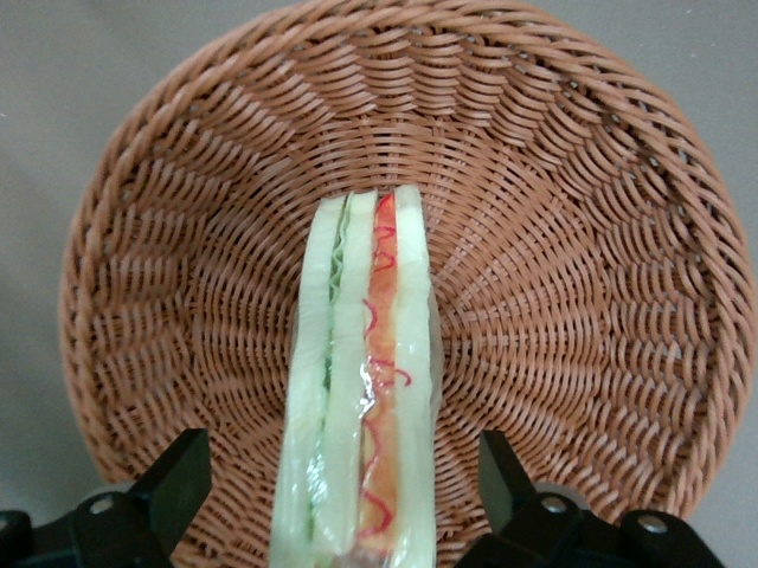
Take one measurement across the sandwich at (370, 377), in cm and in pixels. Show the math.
Physical size: about 5.5 cm
Edges: (289, 375), (440, 380)
Size in the image = sqrt((440 - 289)^2 + (380 - 375)^2) = 151 px
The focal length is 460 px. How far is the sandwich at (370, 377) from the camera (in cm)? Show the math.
Depth = focal length * physical size / size in the image = 460 * 5.5 / 151 = 16.8 cm
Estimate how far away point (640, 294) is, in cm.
21.3
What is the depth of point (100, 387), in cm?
21.4
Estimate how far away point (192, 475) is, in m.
0.135
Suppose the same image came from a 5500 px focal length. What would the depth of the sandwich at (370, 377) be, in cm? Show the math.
Depth = focal length * physical size / size in the image = 5500 * 5.5 / 151 = 200.3 cm
